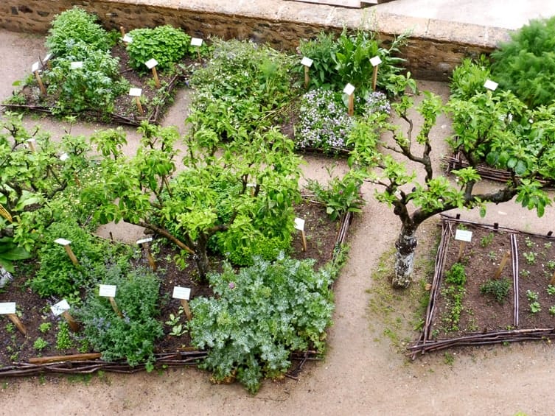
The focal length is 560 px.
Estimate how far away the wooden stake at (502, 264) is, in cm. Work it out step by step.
Opposite edges: (509, 251), (495, 278)
Physical span ≈ 36.3 cm
Span in the image = √((509 - 495)² + (278 - 251)²) = 30 px
Depth = focal length × physical span / span in the image = 560 × 36.3 / 30 = 677.6 cm
